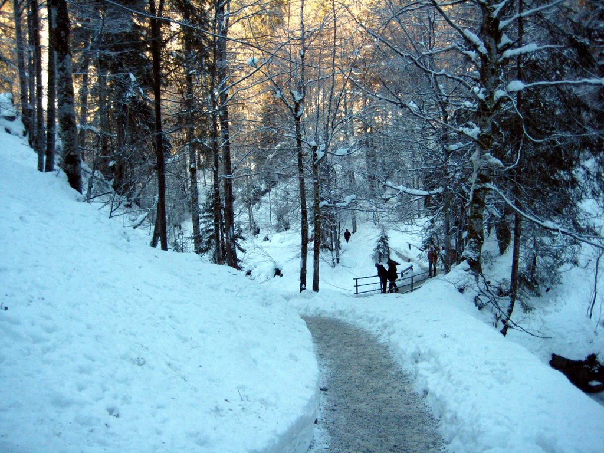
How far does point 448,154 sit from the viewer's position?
41.1 ft

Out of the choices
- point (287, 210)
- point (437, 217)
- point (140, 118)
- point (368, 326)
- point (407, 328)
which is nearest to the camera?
point (407, 328)

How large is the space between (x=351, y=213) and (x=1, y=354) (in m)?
17.3

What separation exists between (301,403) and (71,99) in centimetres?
835

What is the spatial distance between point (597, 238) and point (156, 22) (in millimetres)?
11810

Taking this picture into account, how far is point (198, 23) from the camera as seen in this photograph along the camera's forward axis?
902cm

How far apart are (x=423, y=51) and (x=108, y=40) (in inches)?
408

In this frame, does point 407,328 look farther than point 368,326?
No

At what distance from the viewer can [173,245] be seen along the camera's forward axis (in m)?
17.3

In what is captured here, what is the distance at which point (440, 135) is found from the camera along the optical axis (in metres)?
12.0

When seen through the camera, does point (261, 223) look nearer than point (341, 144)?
No

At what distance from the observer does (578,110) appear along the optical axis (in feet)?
31.2

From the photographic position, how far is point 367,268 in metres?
27.0

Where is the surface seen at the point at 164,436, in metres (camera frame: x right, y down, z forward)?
(-1.25, 1.92, 3.42)

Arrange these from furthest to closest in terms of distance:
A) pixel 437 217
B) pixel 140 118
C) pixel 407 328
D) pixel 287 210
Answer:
pixel 287 210
pixel 140 118
pixel 437 217
pixel 407 328

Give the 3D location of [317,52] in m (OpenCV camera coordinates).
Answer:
(0.65, -7.56, 16.22)

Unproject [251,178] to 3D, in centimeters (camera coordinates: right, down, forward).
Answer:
(-301, -287, 2231)

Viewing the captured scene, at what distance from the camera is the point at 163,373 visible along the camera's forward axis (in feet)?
14.0

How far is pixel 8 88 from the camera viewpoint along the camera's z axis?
21.9 meters

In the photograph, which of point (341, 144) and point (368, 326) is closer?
point (368, 326)

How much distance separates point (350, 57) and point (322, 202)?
588cm

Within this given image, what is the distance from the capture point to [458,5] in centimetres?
1266

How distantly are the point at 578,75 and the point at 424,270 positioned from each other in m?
16.6
